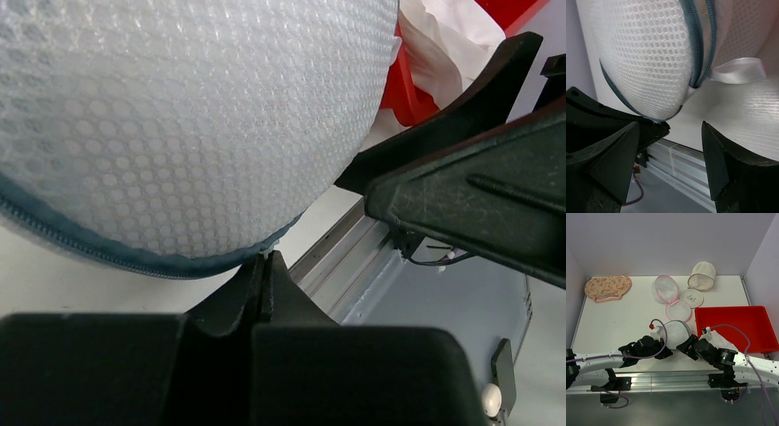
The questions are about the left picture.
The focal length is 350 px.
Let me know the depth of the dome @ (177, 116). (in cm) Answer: 7.4 cm.
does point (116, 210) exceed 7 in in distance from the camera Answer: No.
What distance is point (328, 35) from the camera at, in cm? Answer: 9.5 cm.
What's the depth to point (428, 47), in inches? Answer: 9.0 in.
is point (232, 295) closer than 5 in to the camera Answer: Yes.
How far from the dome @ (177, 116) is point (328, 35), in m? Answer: 0.050 m.
